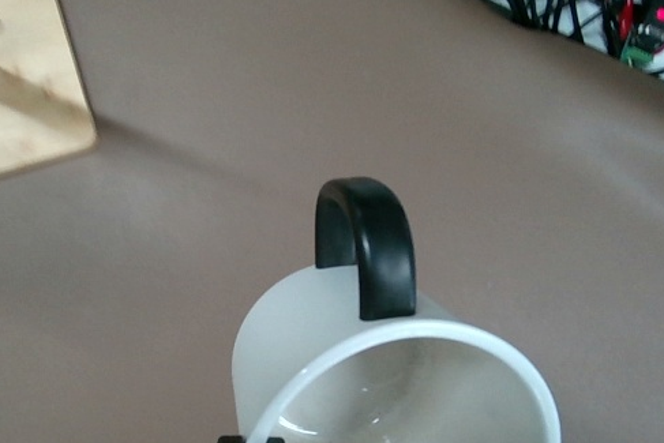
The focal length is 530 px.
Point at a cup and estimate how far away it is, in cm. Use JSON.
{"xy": [406, 410], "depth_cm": 21.8}
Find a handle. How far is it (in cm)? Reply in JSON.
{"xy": [361, 225], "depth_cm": 13.9}
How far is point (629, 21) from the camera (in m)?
0.496
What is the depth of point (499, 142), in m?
0.506
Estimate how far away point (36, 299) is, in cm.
49.2
